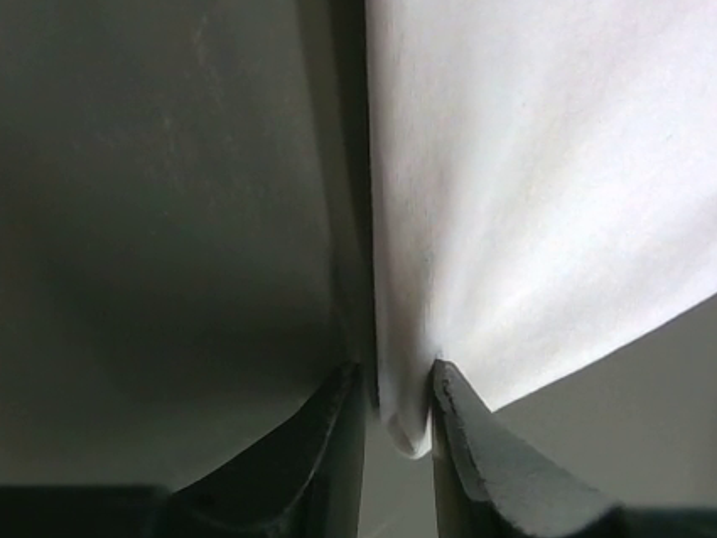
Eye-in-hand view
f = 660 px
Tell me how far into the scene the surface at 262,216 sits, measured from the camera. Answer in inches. 5 inches, roughly.
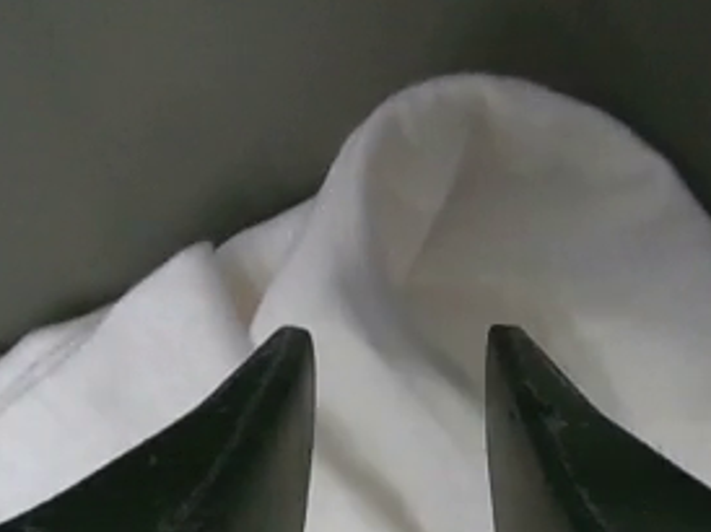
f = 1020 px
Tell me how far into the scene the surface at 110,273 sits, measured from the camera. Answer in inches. 9 inches, roughly.
